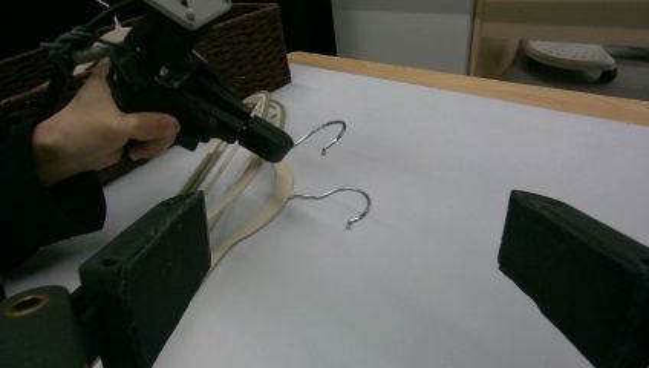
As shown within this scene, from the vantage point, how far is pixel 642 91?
141.8cm

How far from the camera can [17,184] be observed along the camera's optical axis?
0.263 metres

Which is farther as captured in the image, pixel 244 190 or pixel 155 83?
pixel 244 190

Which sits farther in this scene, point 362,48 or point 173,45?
point 362,48

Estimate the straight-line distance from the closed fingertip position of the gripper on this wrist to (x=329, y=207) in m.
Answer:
0.199

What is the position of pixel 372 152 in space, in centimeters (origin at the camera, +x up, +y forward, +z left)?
(3.4, 36.6, -5.3)

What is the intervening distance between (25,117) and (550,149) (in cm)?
51.5

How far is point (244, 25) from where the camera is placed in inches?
18.05

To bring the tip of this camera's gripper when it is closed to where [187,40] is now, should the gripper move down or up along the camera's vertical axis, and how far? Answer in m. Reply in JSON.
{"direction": "up", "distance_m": 0.105}

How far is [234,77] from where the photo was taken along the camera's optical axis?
0.476m

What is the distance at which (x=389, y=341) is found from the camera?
0.684ft

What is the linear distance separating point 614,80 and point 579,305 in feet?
6.566

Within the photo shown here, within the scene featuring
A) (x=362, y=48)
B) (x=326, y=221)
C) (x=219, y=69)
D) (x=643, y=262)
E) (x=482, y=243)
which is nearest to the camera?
(x=643, y=262)

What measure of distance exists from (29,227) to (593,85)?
2.001 metres

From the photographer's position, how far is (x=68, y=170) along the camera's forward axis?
0.924 ft

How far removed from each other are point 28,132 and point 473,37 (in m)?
1.501

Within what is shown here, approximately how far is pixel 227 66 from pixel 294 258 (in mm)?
313

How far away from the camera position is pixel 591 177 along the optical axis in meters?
0.284

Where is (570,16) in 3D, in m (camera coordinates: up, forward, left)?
(0.581, 1.145, -0.854)

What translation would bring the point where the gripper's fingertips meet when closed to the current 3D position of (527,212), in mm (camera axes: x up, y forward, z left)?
(-1, -28, -43)

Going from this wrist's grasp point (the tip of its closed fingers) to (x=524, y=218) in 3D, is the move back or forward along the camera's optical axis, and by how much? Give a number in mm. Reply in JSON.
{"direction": "back", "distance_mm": 27}

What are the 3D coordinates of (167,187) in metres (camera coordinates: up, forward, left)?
(-0.005, 0.379, 0.179)

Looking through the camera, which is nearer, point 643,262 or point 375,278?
point 643,262

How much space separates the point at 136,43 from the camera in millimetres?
231

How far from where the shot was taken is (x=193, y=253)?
0.271ft

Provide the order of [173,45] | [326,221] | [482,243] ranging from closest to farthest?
1. [173,45]
2. [482,243]
3. [326,221]

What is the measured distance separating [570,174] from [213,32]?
1.411 ft
